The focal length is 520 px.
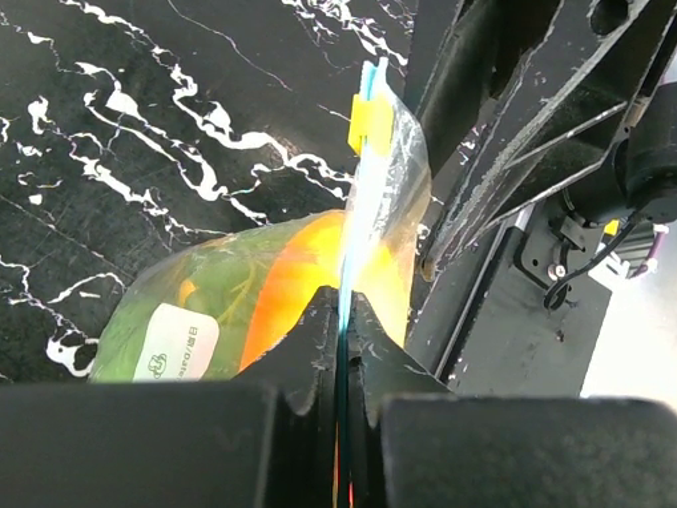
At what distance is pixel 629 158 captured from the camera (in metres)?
0.361

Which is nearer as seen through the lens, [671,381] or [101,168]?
[101,168]

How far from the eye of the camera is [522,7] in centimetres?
15.5

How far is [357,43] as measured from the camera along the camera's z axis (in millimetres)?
404

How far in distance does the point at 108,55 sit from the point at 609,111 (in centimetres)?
30.9

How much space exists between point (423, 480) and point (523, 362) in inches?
16.40

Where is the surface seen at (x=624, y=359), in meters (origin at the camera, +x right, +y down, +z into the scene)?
(0.256, 0.095, 0.458)

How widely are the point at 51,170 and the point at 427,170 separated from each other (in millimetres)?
255

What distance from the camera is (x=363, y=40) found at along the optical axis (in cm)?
40.7

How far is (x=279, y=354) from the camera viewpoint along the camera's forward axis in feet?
0.311

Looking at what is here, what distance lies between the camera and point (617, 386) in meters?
0.450

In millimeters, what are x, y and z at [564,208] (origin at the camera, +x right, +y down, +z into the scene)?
(196, -40, 442)

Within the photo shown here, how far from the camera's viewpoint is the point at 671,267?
0.496 m

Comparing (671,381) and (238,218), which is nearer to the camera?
(238,218)

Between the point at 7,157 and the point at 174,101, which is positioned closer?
the point at 7,157

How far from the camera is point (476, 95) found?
177 mm

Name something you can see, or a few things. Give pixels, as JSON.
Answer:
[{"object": "blue zip strip", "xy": [346, 291]}]

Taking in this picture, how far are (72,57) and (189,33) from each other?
77 millimetres
